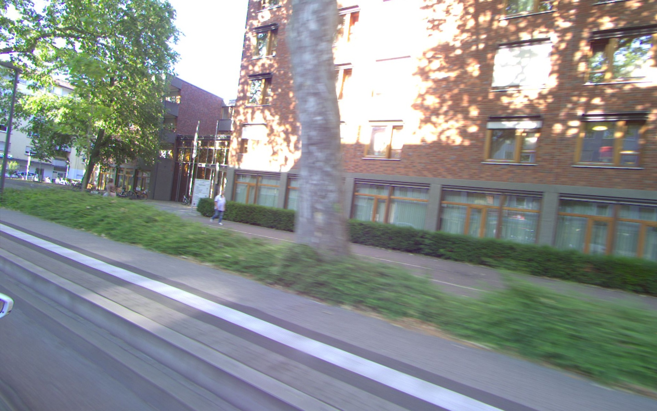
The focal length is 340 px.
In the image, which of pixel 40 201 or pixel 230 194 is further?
pixel 230 194

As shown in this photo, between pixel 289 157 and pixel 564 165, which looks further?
pixel 289 157

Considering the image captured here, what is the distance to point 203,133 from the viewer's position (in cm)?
4152

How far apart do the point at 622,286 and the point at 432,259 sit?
5887mm

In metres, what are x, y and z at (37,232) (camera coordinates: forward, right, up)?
(7.04, -6.09, -0.36)

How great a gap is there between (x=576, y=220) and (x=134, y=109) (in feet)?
112

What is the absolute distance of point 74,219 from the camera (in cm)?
862

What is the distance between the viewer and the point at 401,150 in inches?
650

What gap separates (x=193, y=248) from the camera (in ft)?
21.2

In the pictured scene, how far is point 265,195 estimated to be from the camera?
21511mm

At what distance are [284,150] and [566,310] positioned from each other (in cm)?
1807

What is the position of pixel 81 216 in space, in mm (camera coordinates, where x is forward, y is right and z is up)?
(8674, -6376, -42)

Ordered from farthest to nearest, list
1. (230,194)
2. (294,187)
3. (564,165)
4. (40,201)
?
(230,194)
(294,187)
(564,165)
(40,201)

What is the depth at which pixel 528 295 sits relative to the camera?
3809mm

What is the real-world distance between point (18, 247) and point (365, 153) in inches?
566

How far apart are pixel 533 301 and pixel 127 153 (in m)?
39.9

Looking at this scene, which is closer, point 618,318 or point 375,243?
point 618,318

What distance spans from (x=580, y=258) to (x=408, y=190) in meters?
7.57

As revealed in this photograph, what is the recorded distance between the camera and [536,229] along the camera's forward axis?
45.4ft

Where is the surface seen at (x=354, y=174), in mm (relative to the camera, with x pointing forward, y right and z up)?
(17753, 1279, 2045)

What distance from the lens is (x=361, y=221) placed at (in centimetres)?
1595

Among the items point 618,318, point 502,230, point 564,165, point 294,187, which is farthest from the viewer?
point 294,187

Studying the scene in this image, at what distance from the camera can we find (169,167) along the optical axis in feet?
125
